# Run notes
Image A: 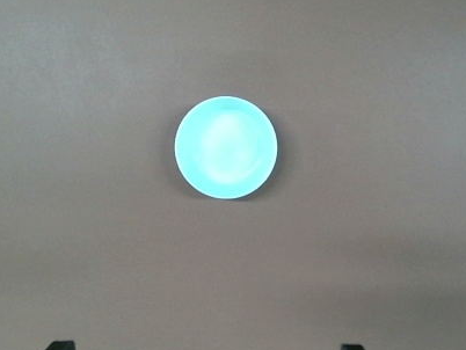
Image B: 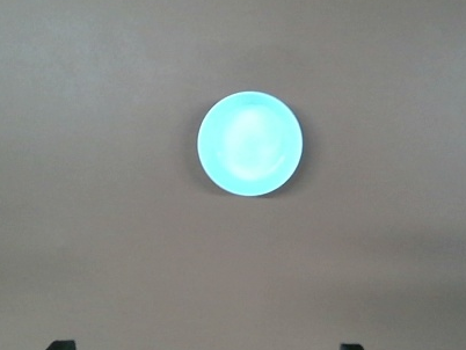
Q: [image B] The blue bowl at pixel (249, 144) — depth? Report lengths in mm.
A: 553 millimetres.
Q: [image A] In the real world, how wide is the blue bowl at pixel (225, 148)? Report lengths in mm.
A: 125 millimetres.
